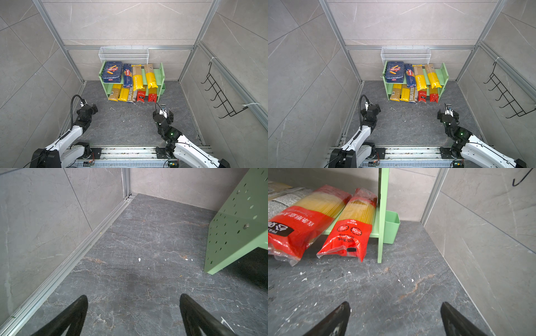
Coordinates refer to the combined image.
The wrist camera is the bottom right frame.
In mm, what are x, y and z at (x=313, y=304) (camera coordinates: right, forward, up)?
(-198, 227, -119)

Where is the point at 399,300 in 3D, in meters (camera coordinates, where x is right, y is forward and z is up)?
(0.010, 0.270, -0.131)

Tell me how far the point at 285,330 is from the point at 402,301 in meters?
0.257

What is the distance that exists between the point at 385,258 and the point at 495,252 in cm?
36.8

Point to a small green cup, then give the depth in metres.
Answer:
(391,226), 0.343 metres

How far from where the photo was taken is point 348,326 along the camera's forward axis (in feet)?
0.697

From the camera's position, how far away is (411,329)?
0.231 m

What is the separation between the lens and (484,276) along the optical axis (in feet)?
1.078

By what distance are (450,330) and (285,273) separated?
39.8 cm

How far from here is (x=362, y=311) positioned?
23.6 centimetres

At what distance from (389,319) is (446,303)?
0.199 metres

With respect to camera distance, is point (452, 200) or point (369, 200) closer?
point (369, 200)

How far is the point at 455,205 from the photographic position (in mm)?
432

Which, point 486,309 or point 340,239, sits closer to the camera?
point 340,239

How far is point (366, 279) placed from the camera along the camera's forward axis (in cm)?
29.3

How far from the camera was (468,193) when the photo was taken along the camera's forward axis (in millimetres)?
380

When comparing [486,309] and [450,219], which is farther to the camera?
[450,219]

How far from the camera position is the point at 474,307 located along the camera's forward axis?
0.297 m
